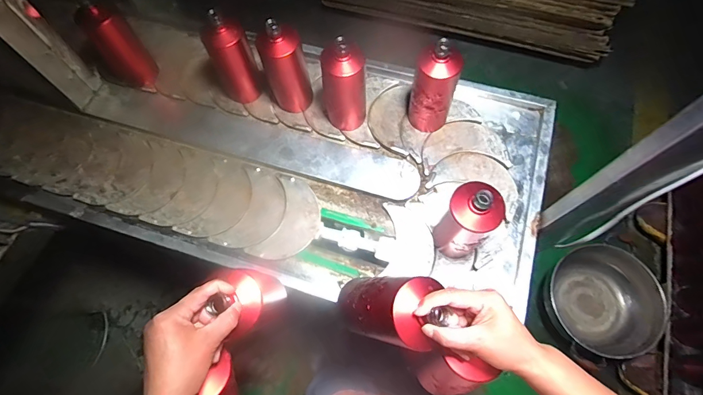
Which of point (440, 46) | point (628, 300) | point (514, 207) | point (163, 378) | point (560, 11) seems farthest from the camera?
point (560, 11)

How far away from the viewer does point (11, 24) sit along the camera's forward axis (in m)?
0.68

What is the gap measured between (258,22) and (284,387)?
1.54 meters

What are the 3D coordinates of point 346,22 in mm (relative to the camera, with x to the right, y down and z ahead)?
(-25, -797, 1797)

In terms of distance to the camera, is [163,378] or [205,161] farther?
[205,161]

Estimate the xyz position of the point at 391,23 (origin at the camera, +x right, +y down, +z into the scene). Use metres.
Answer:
(0.181, -0.778, 1.759)

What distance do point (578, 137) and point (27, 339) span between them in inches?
81.72

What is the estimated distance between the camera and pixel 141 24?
995 mm

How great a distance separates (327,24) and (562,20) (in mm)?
970

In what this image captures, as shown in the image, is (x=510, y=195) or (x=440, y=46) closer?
(x=440, y=46)

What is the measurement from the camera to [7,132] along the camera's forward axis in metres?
0.89

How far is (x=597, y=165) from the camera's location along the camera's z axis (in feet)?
5.38

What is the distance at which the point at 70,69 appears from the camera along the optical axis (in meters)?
0.82

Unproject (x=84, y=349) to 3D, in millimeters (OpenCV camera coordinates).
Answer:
(-869, 494, 1281)

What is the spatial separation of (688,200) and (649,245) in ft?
0.64

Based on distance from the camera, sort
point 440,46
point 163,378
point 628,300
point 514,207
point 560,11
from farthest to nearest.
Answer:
point 560,11 → point 628,300 → point 514,207 → point 440,46 → point 163,378

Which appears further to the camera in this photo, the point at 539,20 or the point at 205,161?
the point at 539,20

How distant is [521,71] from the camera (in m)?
1.72

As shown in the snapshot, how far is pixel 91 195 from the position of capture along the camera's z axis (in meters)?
0.81

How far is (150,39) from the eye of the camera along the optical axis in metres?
0.99

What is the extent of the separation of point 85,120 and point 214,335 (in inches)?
28.46

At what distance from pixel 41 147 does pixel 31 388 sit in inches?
29.66

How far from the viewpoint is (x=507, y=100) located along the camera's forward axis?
0.86m
